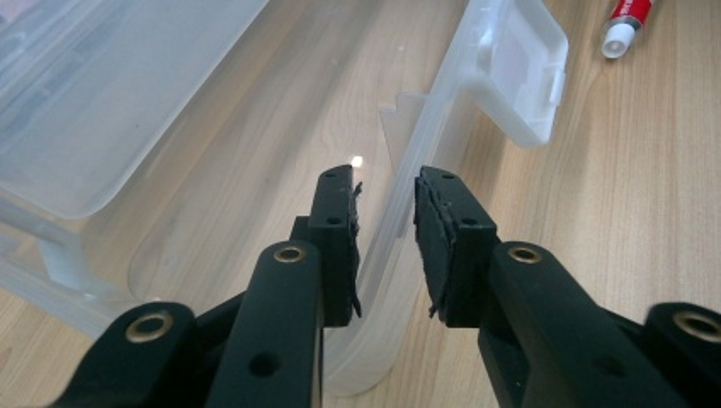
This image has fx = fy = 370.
From the viewpoint of this photo, pixel (238, 65) is 31.3 cm away.
Pixel (388, 109) lies at roughly 25.1 cm from the camera.
The z-distance from the camera to pixel (470, 87) is 13.7 cm.
Between pixel (623, 266) and pixel (295, 209), the greater distance from the camera belongs to pixel (295, 209).
Looking through the camera, pixel (675, 121) is about 20.5 cm away.
